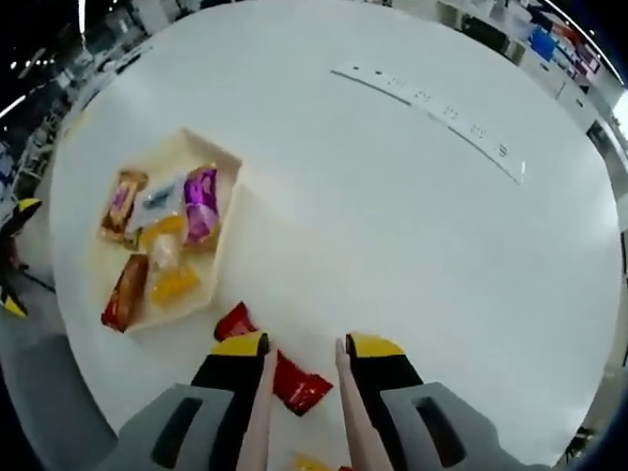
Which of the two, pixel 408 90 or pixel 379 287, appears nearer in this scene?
pixel 379 287

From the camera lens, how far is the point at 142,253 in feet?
0.61

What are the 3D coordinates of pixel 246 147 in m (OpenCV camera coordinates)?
(-0.073, -0.095, 0.225)

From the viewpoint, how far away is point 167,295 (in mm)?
156

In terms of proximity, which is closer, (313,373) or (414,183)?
(313,373)

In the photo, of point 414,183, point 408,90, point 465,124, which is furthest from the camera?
point 408,90

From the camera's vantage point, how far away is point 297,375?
0.14m

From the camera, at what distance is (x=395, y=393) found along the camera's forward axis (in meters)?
0.06

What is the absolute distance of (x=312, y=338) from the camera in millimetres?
156

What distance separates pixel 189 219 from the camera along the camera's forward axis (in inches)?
6.88

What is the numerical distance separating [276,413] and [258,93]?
14.23 inches

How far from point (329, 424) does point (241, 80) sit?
43.6cm

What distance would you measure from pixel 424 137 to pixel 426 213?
3.83 inches

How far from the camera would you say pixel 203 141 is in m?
0.19

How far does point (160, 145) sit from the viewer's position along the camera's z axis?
0.21m

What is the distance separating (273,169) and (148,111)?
13.03 inches

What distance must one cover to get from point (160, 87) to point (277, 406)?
1.909ft

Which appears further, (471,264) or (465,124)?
(465,124)

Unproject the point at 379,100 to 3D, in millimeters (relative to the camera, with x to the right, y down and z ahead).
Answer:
(83, -168, 239)

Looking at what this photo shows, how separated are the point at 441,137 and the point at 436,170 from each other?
55mm

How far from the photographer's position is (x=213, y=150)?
7.48 inches

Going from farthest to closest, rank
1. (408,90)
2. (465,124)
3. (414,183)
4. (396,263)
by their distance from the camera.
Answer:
1. (408,90)
2. (465,124)
3. (414,183)
4. (396,263)

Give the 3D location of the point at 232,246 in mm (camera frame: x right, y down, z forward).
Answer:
(-70, 9, 187)
